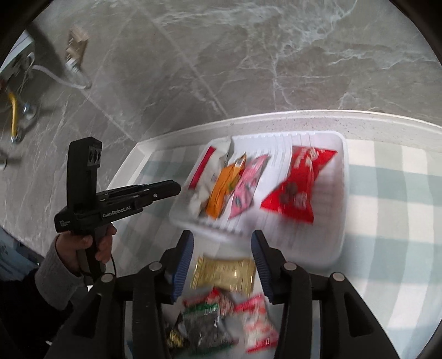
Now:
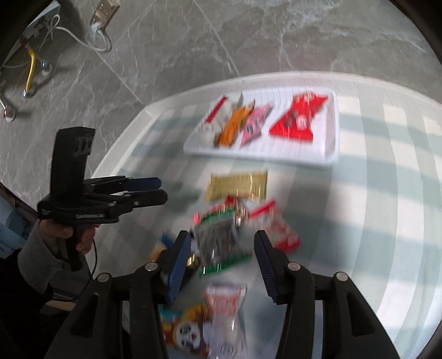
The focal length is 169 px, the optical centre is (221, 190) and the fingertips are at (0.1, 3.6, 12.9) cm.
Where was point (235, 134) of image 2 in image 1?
[223, 202]
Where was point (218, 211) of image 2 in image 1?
[204, 303]
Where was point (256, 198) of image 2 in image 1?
[242, 291]
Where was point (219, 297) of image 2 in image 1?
out of view
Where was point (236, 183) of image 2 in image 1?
[222, 273]
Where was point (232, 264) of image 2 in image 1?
[218, 351]
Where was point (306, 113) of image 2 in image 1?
[307, 185]
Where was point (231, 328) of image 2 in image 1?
out of view
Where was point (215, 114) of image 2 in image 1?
[202, 173]
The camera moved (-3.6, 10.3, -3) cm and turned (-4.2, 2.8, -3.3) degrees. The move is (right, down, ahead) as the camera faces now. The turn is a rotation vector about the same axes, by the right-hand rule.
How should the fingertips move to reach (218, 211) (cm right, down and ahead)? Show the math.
In image 1: (204, 303)
Lens distortion: too large to triangulate
Depth ≈ 21.9 cm
Right of the camera = (x − centre x) × depth / focal length = (218 − 221) × 21.9 / 169 = -0.4 cm
Down from the camera = (y − centre y) × depth / focal length = (211 − 190) × 21.9 / 169 = 2.7 cm
Offset = (right, down, depth) − fingertips = (-0.4, 2.7, 21.9) − (0.1, 3.6, 12.9) = (-0.5, -0.9, 9.0) cm
Between the fingers? no
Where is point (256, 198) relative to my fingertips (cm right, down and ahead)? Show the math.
In image 1: (242, 291)
Lens distortion: too large to triangulate
Depth ≈ 21.9 cm
Right of the camera = (x − centre x) × depth / focal length = (256 − 221) × 21.9 / 169 = 4.5 cm
Down from the camera = (y − centre y) × depth / focal length = (198 − 190) × 21.9 / 169 = 1.0 cm
Offset = (right, down, depth) − fingertips = (4.5, 1.0, 21.9) − (0.1, 3.6, 12.9) = (4.4, -2.6, 9.0) cm
Between the fingers? no
